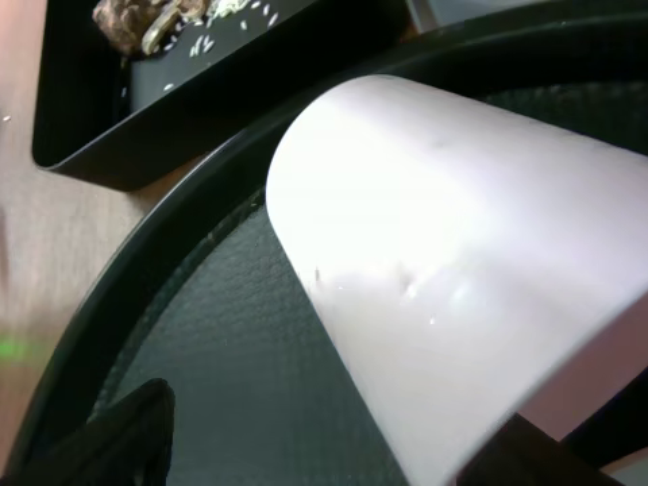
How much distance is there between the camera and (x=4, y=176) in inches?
12.01

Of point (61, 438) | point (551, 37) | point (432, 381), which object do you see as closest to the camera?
point (432, 381)

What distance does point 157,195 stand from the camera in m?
0.219

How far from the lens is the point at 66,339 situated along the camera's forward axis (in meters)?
0.180

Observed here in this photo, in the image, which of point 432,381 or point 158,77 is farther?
point 158,77

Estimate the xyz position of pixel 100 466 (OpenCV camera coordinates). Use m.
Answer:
(-0.033, 0.033, 0.063)

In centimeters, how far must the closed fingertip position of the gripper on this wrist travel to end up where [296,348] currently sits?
6.0

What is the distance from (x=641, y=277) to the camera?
62 mm

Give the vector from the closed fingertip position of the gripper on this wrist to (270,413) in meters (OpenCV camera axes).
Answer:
(-0.015, 0.024, 0.056)

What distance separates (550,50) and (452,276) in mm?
99

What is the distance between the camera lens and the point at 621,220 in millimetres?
67

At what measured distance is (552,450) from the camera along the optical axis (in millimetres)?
65

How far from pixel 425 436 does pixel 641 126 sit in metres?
0.113

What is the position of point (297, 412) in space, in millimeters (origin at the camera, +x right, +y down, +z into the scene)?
(-9, 57, 147)

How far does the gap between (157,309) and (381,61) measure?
135mm

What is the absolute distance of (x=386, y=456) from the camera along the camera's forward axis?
5.12 inches

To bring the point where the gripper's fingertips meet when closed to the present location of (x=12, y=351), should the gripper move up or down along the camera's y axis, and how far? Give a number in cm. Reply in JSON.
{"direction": "down", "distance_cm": 2.6}

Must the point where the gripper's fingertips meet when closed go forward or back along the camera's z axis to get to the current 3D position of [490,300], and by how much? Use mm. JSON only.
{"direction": "back", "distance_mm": 25}

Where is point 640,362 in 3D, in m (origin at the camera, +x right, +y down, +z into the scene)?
(0.075, 0.028, 0.106)

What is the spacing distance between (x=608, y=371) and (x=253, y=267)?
11.9 cm

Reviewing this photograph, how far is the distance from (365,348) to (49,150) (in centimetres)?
19.8

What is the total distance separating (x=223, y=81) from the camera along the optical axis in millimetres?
168

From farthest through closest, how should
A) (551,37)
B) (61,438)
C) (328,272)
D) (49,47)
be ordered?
1. (49,47)
2. (61,438)
3. (551,37)
4. (328,272)

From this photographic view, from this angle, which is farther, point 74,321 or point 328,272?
point 74,321

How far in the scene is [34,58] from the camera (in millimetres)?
346

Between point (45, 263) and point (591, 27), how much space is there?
27.6cm

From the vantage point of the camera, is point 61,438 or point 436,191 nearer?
point 436,191
